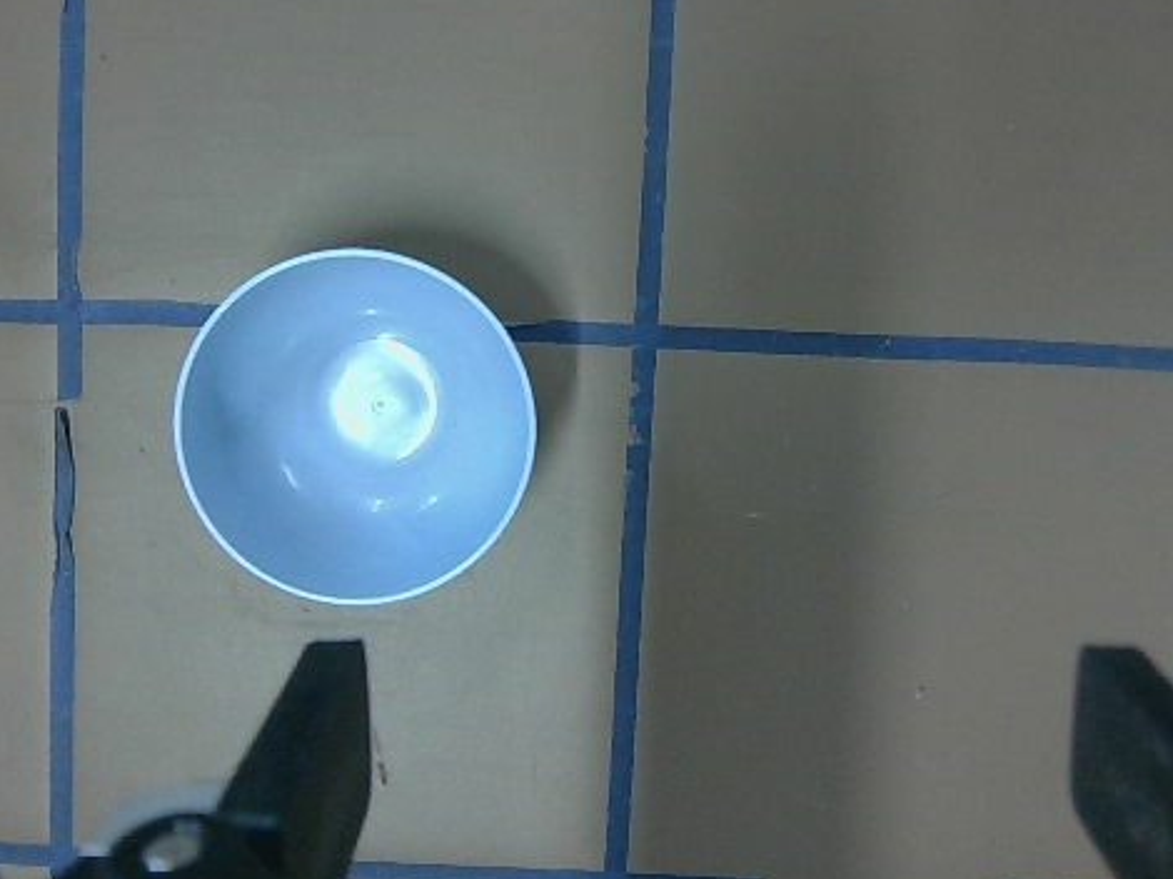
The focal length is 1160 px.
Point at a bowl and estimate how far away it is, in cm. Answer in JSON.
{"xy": [353, 415], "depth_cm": 49.1}
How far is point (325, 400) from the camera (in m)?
0.489
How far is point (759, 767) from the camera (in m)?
0.506
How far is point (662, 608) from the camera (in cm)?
50.2
